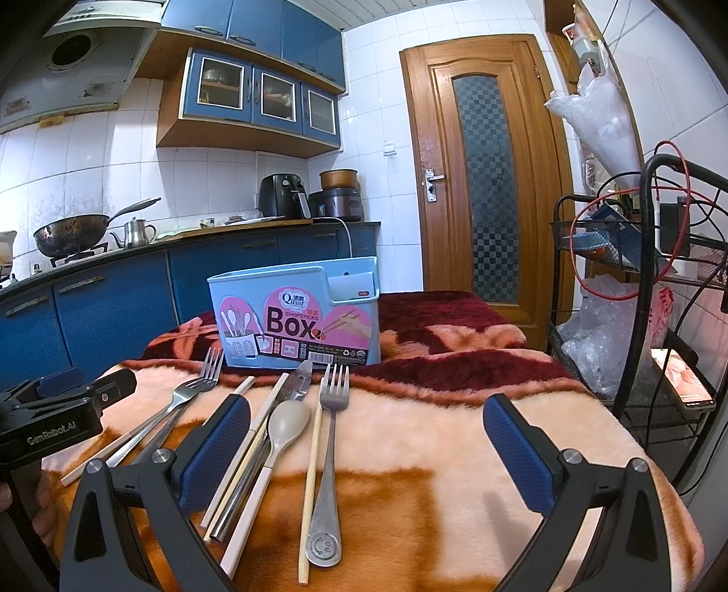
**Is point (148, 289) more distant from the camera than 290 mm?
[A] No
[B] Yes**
[B]

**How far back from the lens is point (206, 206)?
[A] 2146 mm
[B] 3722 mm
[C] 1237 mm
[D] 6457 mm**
[C]

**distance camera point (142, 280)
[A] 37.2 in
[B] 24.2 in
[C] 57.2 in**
[B]

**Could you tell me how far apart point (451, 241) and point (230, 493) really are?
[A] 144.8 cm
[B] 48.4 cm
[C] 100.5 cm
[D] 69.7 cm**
[A]

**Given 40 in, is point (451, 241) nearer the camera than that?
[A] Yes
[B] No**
[B]

